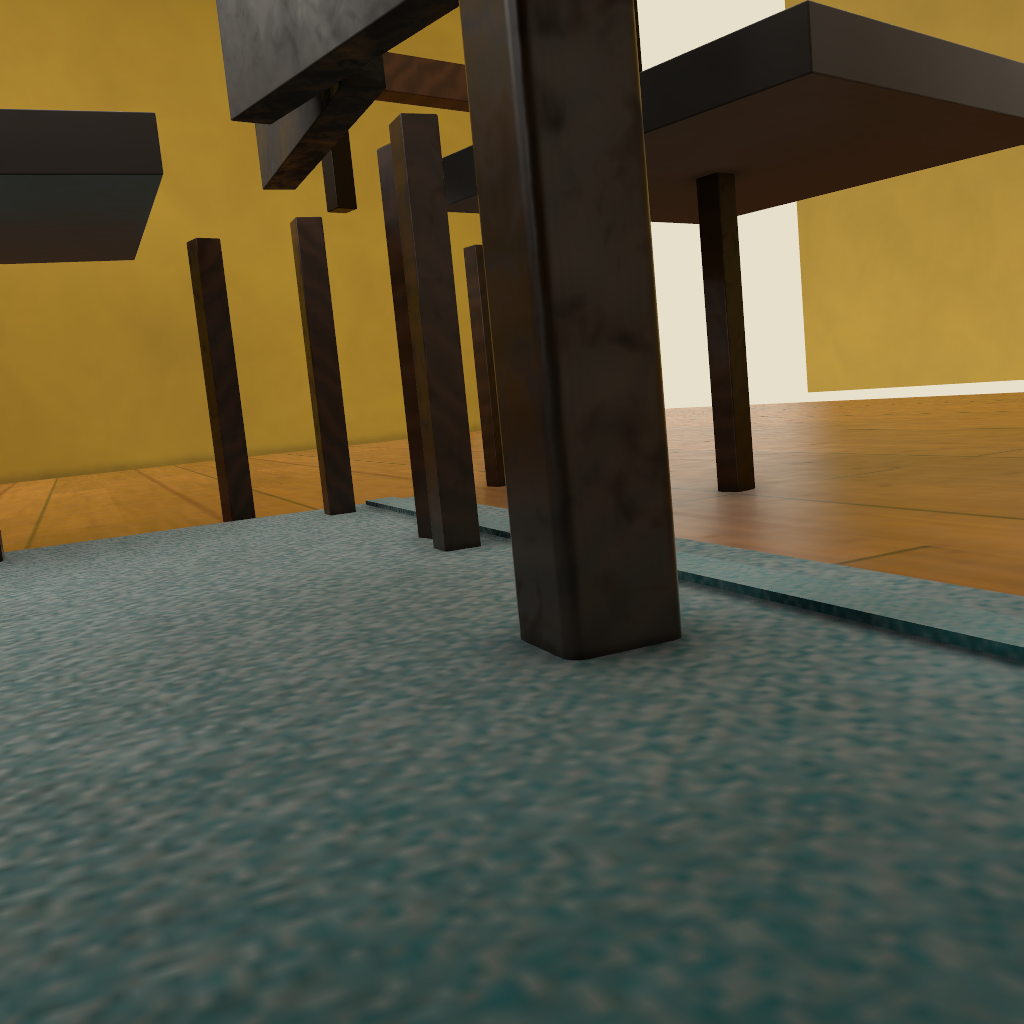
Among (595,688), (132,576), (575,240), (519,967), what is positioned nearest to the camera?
(519,967)

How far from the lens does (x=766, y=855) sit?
0.907 ft

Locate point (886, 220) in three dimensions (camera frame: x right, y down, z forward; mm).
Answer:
(1854, -1443, 4862)

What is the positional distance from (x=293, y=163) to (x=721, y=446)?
690 mm

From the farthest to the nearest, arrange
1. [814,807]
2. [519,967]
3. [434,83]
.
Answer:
[434,83], [814,807], [519,967]

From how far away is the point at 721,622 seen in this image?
0.540m

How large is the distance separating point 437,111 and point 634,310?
4119 mm

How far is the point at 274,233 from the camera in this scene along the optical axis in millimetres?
4009

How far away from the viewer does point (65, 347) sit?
372.7cm

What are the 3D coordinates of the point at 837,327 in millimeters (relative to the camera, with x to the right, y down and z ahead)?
(1746, -990, 5268)

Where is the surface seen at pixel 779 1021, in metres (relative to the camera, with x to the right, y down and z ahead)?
(0.056, 0.107, 0.206)

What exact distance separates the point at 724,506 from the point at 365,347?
10.667 ft

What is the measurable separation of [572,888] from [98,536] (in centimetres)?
137.0

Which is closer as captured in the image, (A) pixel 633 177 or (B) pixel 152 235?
(A) pixel 633 177

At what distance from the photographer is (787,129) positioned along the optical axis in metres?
1.032

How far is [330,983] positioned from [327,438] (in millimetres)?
1081

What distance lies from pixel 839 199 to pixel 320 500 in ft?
14.069

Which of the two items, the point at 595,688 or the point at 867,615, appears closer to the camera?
the point at 595,688

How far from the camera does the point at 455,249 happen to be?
432.8 cm

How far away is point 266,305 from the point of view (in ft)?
13.179

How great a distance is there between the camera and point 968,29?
4299mm

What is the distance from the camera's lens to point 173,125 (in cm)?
382.6

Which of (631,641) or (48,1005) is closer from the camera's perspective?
(48,1005)
